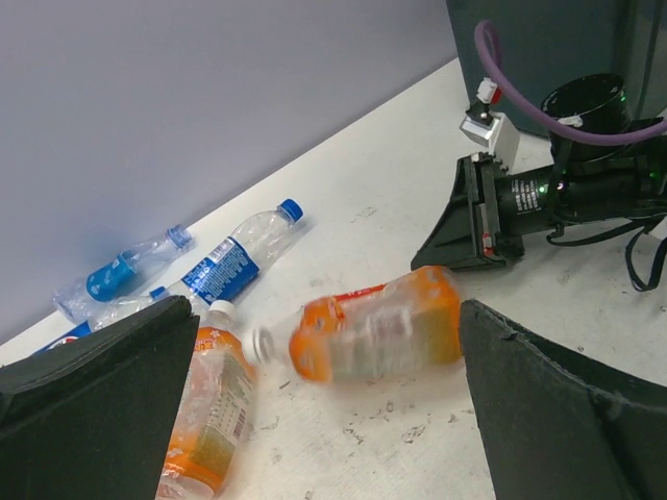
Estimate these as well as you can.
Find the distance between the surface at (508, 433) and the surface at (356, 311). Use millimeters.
253 millimeters
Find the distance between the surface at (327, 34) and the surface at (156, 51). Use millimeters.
241 millimeters
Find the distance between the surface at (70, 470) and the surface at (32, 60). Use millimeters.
580 millimeters
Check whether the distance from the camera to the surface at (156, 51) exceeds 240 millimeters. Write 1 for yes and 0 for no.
1
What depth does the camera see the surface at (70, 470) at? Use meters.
0.081 meters
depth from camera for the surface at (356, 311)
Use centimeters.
35.6 centimeters
